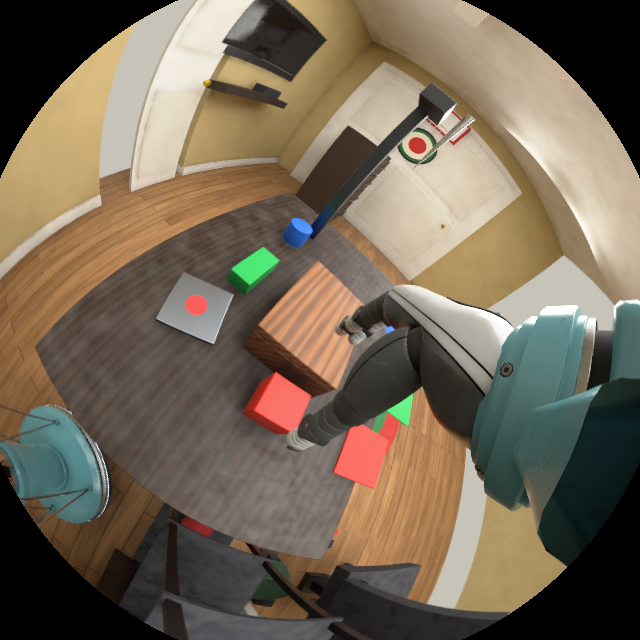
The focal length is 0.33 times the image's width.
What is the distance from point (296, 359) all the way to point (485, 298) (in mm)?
3836

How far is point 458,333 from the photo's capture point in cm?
5.9

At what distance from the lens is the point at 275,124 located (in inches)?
73.68

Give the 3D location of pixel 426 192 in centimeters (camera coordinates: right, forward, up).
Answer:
(143.0, 222.1, 171.1)

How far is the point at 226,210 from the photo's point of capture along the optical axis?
1.580 metres

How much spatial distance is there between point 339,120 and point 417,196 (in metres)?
1.526

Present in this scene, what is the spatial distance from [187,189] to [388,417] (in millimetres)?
2667

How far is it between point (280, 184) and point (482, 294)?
356.3 centimetres

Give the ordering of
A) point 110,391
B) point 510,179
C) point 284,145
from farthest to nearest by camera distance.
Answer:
point 284,145 → point 510,179 → point 110,391

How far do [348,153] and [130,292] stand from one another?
222.1cm

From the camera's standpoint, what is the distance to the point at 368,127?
1.904 m

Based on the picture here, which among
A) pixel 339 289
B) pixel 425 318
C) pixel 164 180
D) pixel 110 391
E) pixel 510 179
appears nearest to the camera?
pixel 425 318

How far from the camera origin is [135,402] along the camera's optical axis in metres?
0.181

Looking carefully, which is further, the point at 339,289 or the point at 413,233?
the point at 413,233

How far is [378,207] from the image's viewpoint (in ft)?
8.601

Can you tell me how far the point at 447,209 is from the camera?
88.04 inches

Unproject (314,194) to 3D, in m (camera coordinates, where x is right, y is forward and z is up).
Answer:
(-0.061, 2.055, 1.391)

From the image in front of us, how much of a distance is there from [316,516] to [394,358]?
1.082ft

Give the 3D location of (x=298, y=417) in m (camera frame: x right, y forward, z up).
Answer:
(-0.027, 0.247, -0.124)

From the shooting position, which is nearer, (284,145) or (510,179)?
(510,179)

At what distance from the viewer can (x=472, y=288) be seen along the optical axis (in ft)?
9.283

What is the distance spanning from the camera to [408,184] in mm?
2246

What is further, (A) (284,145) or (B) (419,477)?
(A) (284,145)
